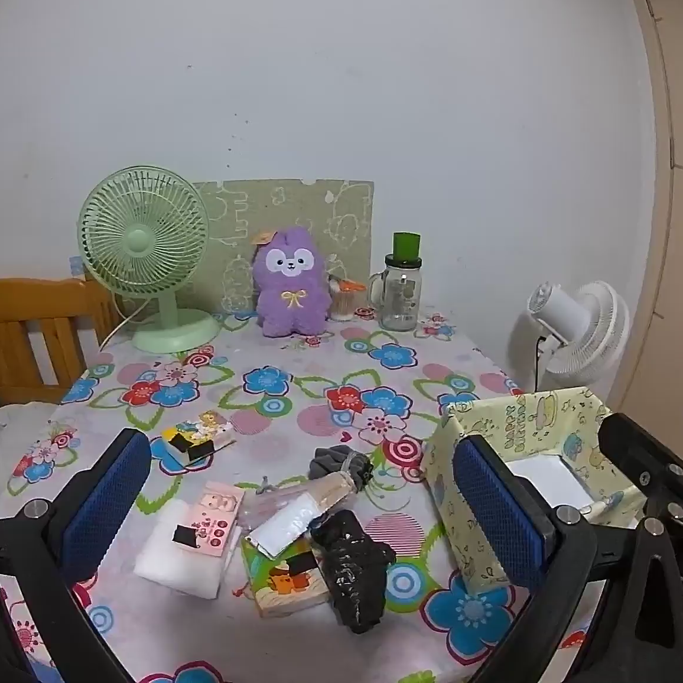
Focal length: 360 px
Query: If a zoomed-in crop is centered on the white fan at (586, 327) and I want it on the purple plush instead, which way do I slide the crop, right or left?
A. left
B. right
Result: A
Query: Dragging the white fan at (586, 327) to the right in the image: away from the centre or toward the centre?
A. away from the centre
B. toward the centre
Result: A
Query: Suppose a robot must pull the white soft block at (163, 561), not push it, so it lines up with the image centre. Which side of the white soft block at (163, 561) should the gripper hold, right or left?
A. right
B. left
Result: A
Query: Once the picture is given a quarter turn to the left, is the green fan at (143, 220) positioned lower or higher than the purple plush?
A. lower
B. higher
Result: A
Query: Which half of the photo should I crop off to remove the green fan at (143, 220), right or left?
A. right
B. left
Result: B
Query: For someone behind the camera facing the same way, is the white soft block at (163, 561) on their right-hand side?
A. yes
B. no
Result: B
